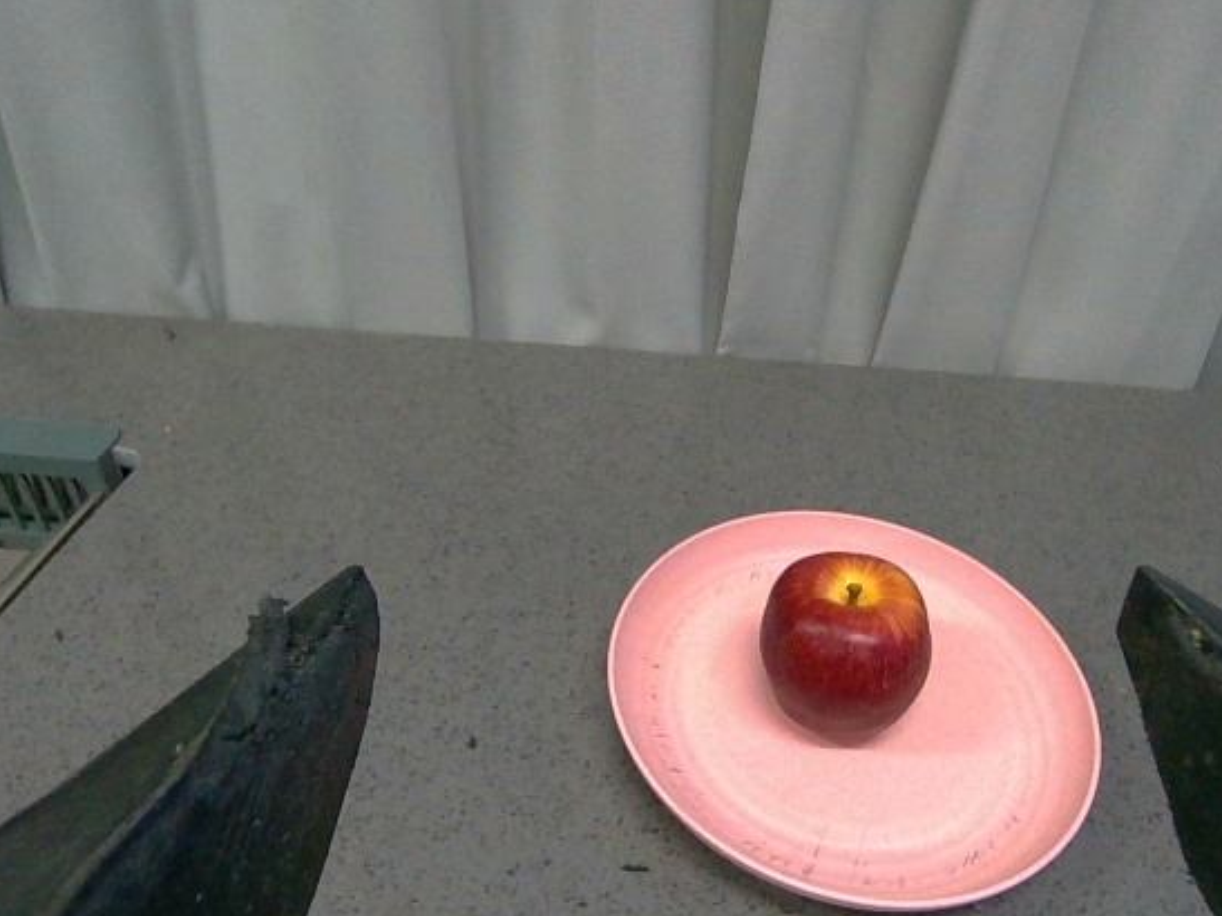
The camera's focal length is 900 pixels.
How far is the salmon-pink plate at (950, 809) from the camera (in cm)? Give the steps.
Real span ≈ 22.2 cm
Edge pixels: (629, 599), (1081, 824)
Apparent span = √((1081 - 629)² + (824 - 599)²) = 505 px
Distance = focal length × real span / apparent span = 900 × 22.2 / 505 = 39.6 cm
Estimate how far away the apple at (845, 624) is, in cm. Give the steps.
Real span ≈ 8.4 cm
Edge pixels: (845, 552), (845, 742)
Apparent span = 742 - 552 = 190 px
Distance = focal length × real span / apparent span = 900 × 8.4 / 190 = 39.8 cm
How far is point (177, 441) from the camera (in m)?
0.601
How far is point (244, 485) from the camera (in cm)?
56.4
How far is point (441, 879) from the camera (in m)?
0.355
